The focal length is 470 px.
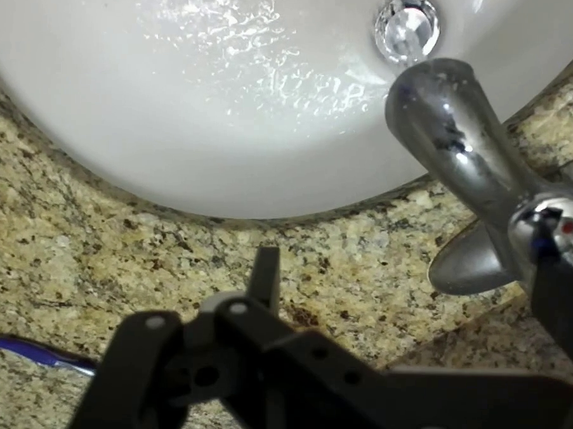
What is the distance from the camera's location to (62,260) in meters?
0.35

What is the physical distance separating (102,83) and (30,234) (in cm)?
12.2

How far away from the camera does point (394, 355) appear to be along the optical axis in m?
0.35

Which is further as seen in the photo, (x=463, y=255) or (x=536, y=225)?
(x=463, y=255)

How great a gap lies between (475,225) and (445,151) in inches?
4.38

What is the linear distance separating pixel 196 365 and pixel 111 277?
26.4 cm

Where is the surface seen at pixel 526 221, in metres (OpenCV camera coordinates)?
(0.103, 0.003, 0.192)

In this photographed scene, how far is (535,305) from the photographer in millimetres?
154

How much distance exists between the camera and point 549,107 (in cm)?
23.8

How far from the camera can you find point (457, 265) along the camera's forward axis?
0.29 meters

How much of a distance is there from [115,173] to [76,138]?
0.03 meters

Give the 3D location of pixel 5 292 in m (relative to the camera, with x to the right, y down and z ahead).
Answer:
(-0.218, 0.061, 0.383)

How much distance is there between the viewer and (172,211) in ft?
1.08

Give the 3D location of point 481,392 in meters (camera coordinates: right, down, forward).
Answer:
(0.038, 0.035, 0.088)

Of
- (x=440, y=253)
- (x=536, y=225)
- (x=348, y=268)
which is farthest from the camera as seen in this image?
(x=348, y=268)

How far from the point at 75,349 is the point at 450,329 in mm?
307

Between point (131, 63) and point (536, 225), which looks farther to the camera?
point (131, 63)

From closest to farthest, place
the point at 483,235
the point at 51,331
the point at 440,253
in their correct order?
1. the point at 483,235
2. the point at 440,253
3. the point at 51,331

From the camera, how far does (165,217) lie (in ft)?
1.06

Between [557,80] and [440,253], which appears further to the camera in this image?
[440,253]

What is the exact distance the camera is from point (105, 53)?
0.30 meters

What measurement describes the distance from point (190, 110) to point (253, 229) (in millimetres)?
92

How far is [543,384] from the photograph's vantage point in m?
0.09
